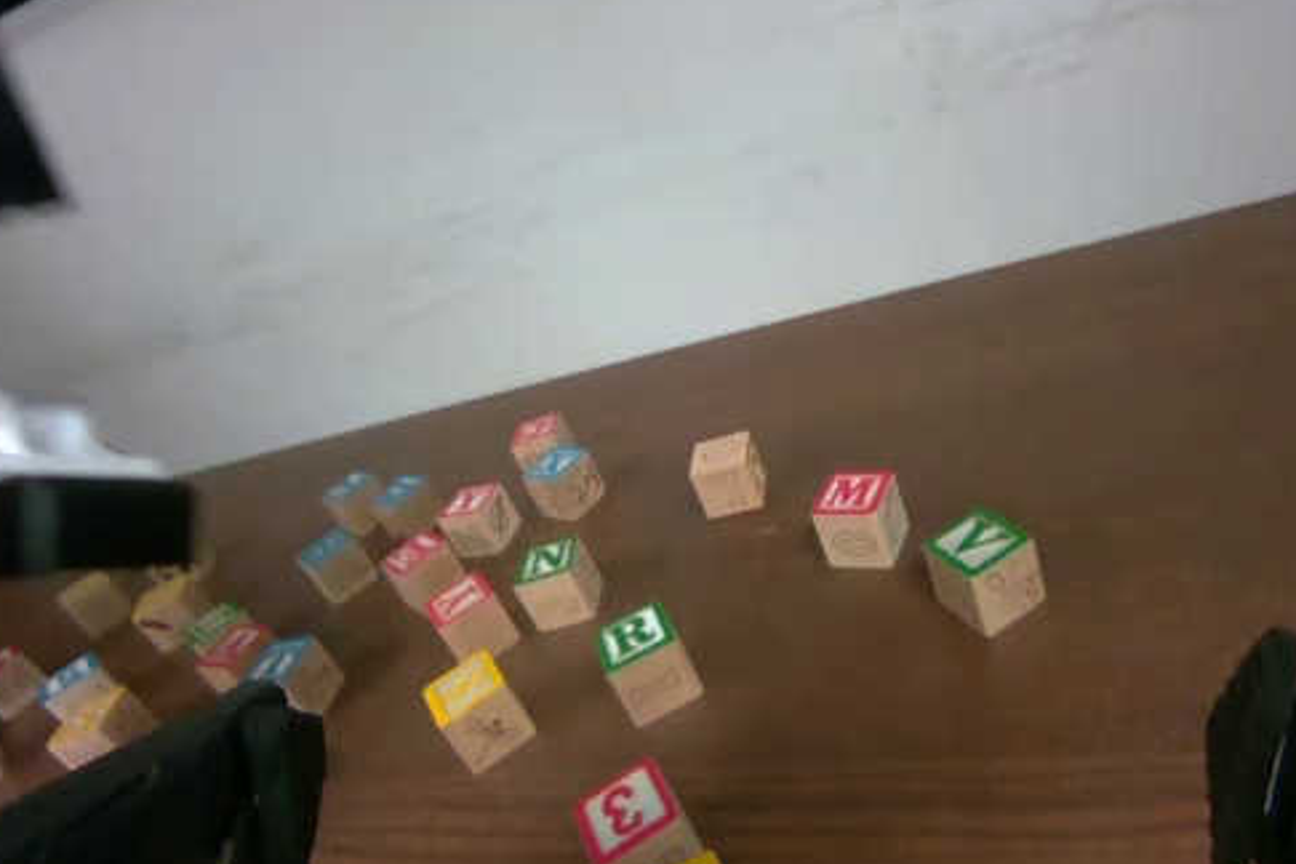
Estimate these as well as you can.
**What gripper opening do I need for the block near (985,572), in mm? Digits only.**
41

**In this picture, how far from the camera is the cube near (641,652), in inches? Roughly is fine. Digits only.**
13

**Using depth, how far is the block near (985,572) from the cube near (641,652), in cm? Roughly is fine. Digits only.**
13

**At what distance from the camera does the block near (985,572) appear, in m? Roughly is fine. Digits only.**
0.31

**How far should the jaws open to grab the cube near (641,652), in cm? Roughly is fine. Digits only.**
3

